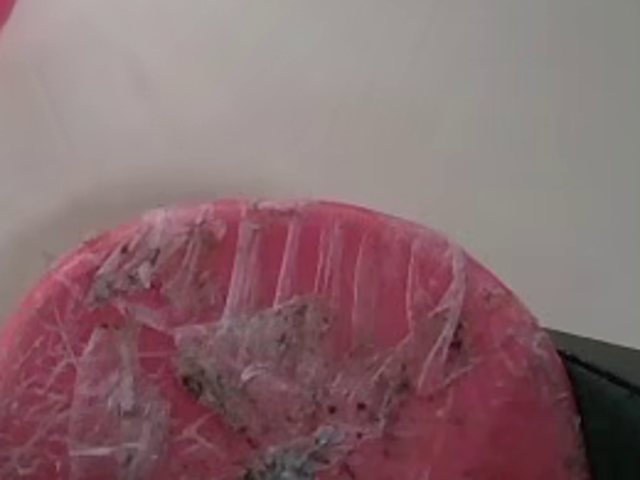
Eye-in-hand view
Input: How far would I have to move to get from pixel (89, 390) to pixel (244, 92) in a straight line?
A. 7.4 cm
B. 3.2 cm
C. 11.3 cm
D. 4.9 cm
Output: D. 4.9 cm
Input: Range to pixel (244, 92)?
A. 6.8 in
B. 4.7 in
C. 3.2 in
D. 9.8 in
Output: B. 4.7 in
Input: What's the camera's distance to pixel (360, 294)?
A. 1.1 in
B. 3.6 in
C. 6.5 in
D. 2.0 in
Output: B. 3.6 in
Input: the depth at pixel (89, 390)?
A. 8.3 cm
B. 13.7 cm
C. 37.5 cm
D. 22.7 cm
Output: A. 8.3 cm
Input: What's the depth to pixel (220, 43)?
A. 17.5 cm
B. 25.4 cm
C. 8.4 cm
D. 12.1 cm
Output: D. 12.1 cm
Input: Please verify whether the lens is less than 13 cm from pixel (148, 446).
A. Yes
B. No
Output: A. Yes
